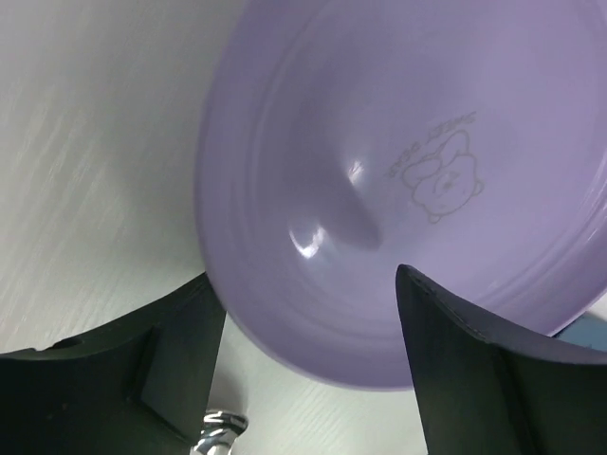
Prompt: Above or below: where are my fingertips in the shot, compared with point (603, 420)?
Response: In the shot, the fingertips are above point (603, 420).

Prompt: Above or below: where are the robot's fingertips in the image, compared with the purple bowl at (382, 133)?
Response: The robot's fingertips appear below the purple bowl at (382, 133) in the image.

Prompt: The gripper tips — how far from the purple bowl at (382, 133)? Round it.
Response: Distance from the fingertips to the purple bowl: 6 centimeters.

